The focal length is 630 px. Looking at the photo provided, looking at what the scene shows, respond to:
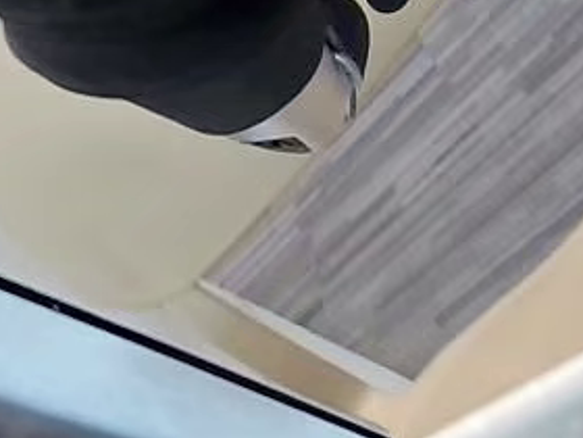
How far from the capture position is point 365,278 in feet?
4.423

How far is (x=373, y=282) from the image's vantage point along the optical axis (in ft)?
4.353

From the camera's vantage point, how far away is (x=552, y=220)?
3.353 ft

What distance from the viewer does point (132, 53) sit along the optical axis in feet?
0.244

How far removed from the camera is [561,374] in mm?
159

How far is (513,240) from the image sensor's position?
107.2 cm

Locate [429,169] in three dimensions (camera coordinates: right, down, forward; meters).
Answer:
(0.289, -0.103, 1.296)

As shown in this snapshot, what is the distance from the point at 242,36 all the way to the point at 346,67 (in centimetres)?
5.5

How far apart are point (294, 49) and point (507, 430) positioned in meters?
0.127

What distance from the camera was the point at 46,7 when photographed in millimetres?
63

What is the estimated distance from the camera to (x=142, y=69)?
78 mm

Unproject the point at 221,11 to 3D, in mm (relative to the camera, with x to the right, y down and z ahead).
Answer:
(-8, -25, 74)

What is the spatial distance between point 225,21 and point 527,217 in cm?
107.0

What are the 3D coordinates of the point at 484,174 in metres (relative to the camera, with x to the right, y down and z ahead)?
(0.365, -0.086, 1.176)

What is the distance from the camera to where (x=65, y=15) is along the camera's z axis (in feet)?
0.215

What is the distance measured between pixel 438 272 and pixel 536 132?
1.026 feet
